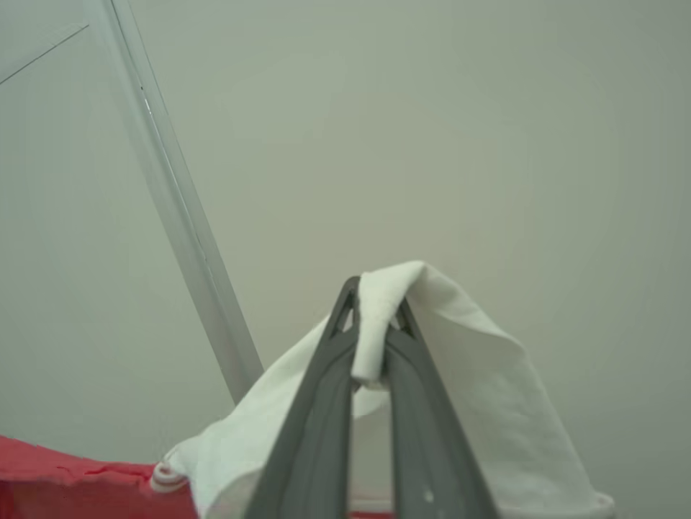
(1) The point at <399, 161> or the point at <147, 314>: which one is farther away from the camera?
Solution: the point at <147, 314>
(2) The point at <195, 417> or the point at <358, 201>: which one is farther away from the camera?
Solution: the point at <195, 417>
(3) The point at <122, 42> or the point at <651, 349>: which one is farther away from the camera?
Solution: the point at <122, 42>
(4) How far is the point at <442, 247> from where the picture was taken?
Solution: 0.490 m
